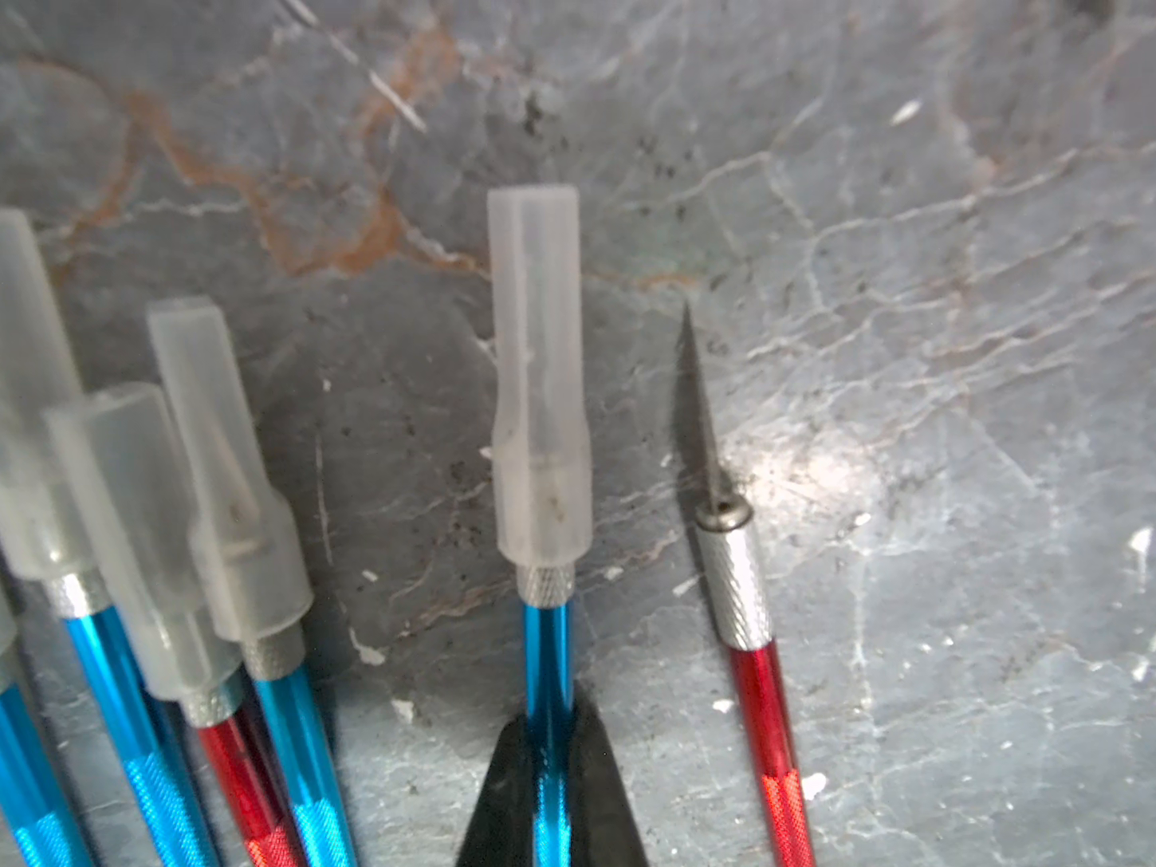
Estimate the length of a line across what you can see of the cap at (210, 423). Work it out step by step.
Actual size ≈ 4.2 cm
Edges: (175, 299), (271, 634)
Size in pixels = √((271 - 175)² + (634 - 299)²) = 348 px
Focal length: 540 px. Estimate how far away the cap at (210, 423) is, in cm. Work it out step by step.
Depth = focal length × actual size / size in pixels = 540 × 4.2 / 348 = 6.5 cm
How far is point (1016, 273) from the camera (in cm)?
6.4
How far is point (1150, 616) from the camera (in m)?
0.084
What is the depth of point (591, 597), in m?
0.083
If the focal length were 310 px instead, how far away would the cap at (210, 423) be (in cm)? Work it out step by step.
Depth = focal length × actual size / size in pixels = 310 × 4.2 / 348 = 3.7 cm
